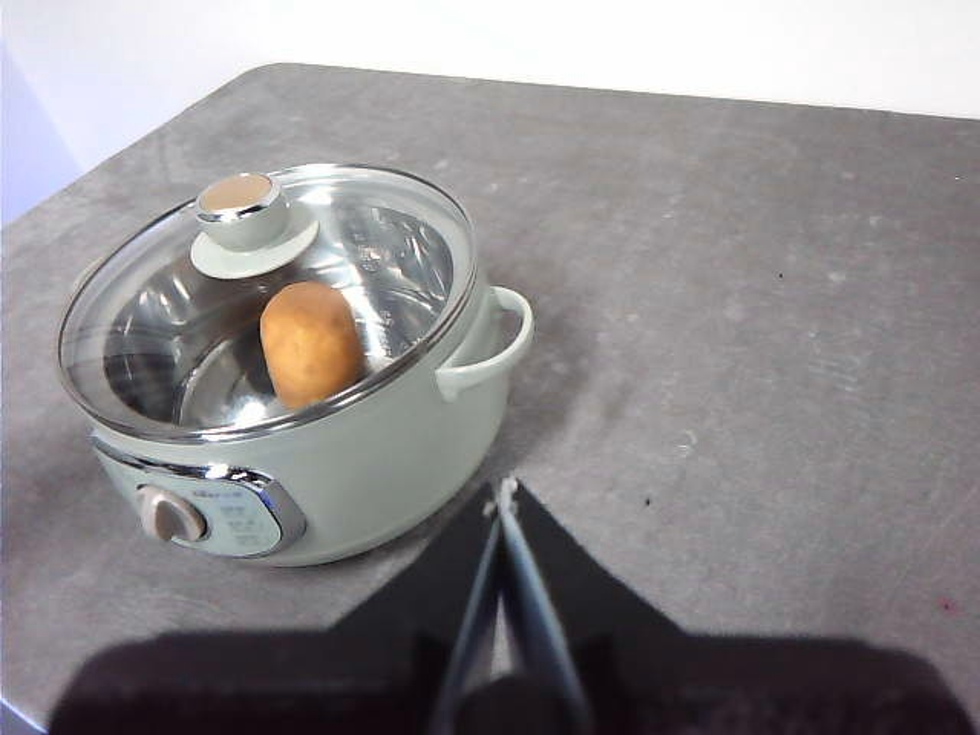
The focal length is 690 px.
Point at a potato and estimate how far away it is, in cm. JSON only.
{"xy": [311, 345], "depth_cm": 41.2}
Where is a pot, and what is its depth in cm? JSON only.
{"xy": [225, 473], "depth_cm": 33.3}
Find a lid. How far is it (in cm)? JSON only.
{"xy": [161, 359], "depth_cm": 44.0}
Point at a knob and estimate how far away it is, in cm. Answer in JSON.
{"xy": [169, 516], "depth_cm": 34.9}
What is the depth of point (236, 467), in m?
0.33
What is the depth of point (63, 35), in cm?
122.0
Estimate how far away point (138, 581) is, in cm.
43.1
